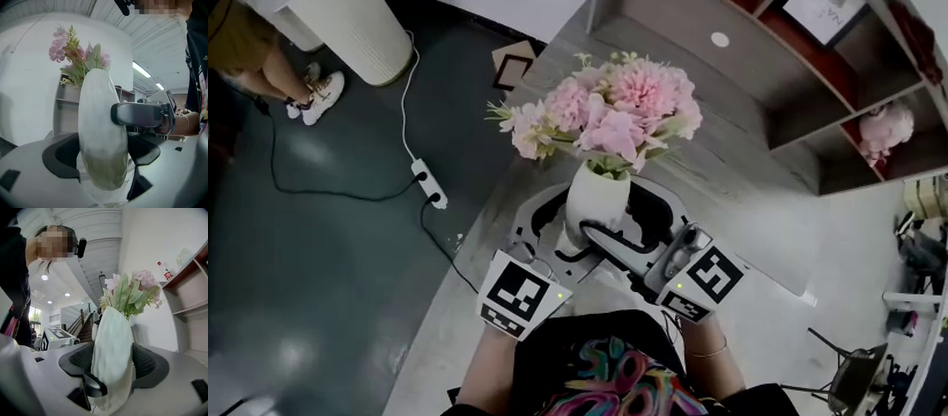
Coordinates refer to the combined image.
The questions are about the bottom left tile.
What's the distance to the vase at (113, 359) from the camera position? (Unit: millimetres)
The vase at (113, 359) sits about 71 millimetres away.
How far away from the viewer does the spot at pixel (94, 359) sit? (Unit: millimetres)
Its depth is about 74 millimetres.
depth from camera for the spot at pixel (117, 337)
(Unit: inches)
About 3.2 inches.
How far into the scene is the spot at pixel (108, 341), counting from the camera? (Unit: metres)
Maybe 0.080 metres.
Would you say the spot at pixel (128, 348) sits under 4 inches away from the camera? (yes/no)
yes
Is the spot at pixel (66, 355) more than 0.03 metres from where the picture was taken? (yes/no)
yes
